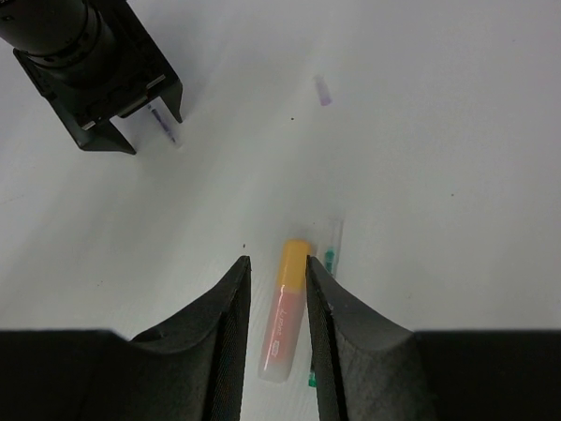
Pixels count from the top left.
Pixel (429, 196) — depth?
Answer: About 0.329 m.
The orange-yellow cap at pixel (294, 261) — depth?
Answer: About 0.314 m.
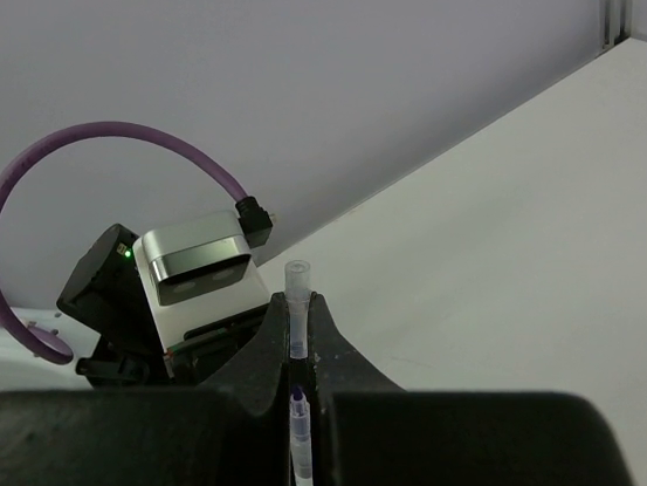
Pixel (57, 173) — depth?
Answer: About 0.575 m.
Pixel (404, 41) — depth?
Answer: About 0.635 m.
